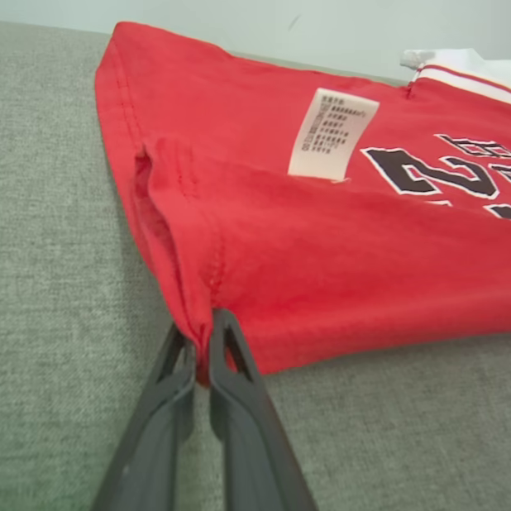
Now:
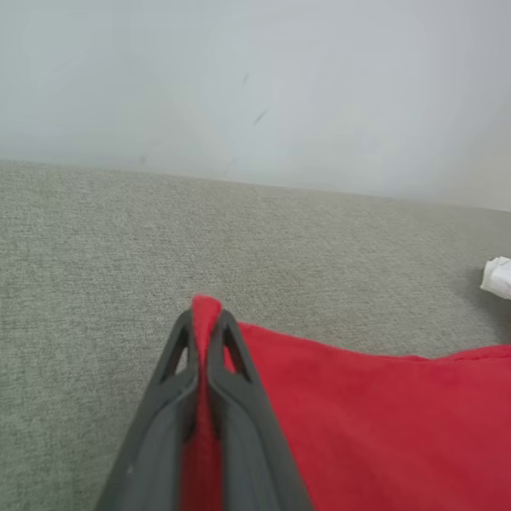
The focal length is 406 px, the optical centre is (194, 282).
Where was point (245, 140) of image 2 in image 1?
[281, 41]
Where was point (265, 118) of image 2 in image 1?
[298, 18]
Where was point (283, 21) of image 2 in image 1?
out of view
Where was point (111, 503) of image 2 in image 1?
on the gripper
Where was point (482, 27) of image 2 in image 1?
out of view
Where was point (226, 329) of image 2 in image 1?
on the gripper
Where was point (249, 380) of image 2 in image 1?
on the gripper
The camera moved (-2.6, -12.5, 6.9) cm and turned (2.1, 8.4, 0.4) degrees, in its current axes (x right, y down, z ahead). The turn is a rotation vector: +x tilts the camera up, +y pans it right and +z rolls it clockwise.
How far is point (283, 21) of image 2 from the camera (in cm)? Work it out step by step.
In image 1: out of view, so can't triangulate
Estimated depth ~ 36.9 cm
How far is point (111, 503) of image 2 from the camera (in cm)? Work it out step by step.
In image 1: it moves with the camera, so can't triangulate
Estimated depth ~ 5.7 cm
